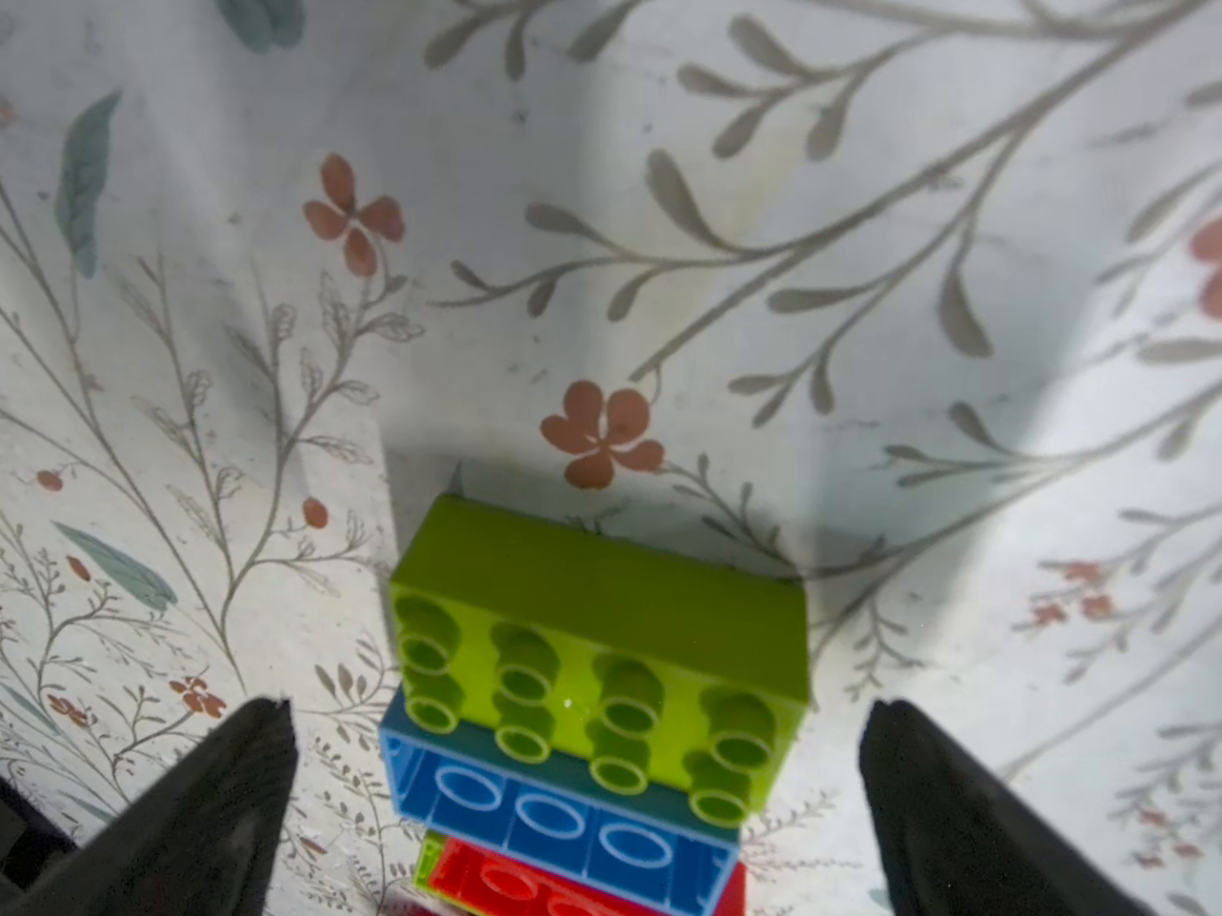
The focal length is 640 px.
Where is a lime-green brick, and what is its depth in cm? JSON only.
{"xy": [623, 655], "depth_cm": 9.4}
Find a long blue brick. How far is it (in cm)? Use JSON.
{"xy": [635, 846], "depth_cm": 12.0}
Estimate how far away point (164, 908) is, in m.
0.069
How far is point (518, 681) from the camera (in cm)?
10.2
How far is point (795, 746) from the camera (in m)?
0.127
